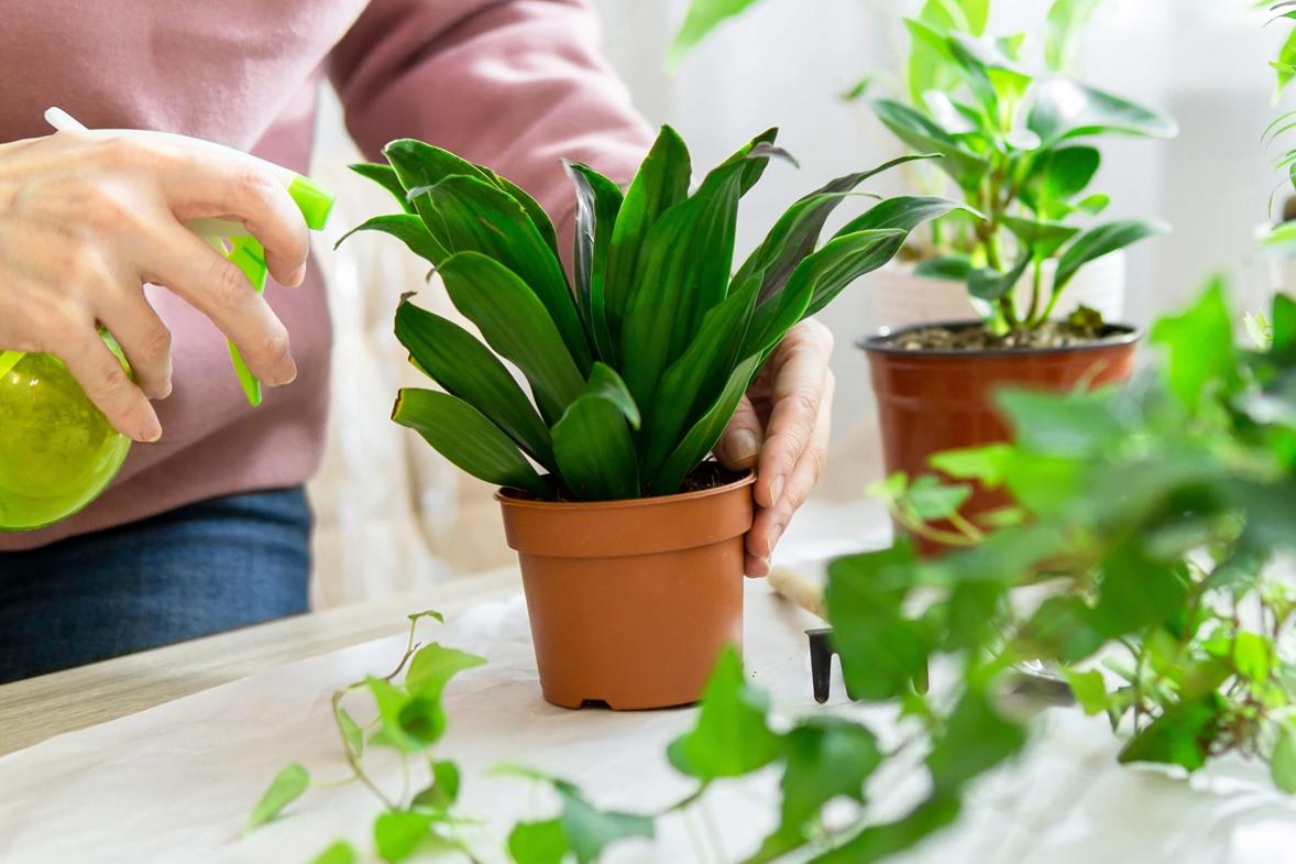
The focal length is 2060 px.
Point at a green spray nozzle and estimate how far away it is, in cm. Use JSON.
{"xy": [255, 259], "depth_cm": 96.7}
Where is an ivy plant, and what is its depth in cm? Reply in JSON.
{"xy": [583, 828], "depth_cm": 70.1}
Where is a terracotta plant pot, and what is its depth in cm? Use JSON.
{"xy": [968, 394], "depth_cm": 116.8}
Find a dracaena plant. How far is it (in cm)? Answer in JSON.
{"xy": [614, 317], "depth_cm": 92.1}
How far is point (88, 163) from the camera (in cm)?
93.4
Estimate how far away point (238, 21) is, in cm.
121.4
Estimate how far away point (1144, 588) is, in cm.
66.5
